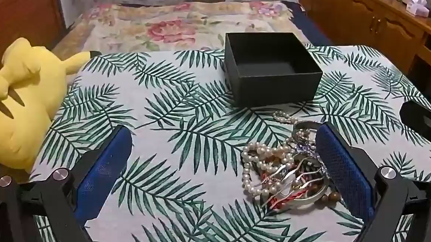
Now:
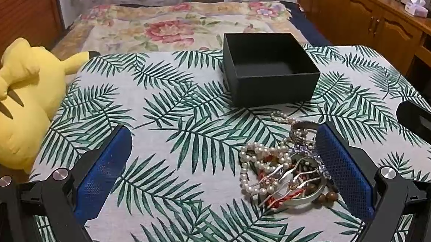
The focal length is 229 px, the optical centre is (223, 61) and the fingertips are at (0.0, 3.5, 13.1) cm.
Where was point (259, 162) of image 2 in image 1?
[261, 163]
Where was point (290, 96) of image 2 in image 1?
[292, 95]
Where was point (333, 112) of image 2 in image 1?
[335, 111]
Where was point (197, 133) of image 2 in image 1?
[198, 134]
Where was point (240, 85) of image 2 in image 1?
[242, 85]
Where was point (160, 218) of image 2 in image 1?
[162, 219]
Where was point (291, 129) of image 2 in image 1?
[294, 129]
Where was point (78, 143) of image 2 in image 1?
[79, 143]
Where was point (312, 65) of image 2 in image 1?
[314, 65]
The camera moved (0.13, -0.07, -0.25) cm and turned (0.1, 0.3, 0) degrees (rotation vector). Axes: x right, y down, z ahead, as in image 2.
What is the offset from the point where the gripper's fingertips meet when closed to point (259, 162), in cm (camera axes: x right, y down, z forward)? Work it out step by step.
In image 1: (261, 163)
Lens distortion: too large to triangulate
Depth by eye ≈ 23.7 cm
Right of the camera ≈ 4.0 cm
Down from the camera ≈ 11.4 cm
From the fingertips = (right, down, depth) − fingertips = (4.0, 11.4, 23.7) − (0.0, 3.5, 13.1) = (4.0, 7.9, 10.6) cm
Between the fingers? no
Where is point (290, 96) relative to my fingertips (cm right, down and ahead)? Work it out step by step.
In image 1: (292, 95)
Lens distortion: small
Corrected for the turn = (292, 95) rotated by (-0.1, -0.3, 0) degrees = (291, 95)
Disparity in x = 291 − 290 = 1 px, too small to triangulate
Depth by eye ≈ 33.2 cm
Right of the camera ≈ 10.0 cm
Down from the camera ≈ 5.2 cm
From the fingertips = (right, down, depth) − fingertips = (10.0, 5.2, 33.2) − (0.0, 3.5, 13.1) = (10.0, 1.7, 20.1) cm
Between the fingers? no
